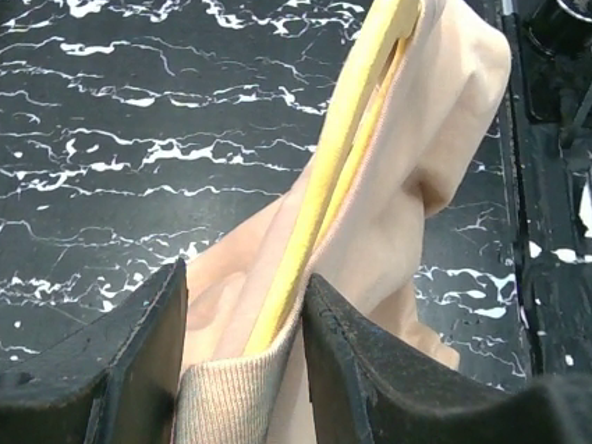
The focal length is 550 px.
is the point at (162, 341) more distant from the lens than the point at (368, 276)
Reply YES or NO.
NO
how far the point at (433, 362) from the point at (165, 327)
The distance is about 5.2 cm.
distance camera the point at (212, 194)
I'd estimate 48.1 cm.
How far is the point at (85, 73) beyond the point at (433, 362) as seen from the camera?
The point at (85, 73) is farther by 42.3 cm.
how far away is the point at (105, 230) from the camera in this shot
46.1 cm, roughly.
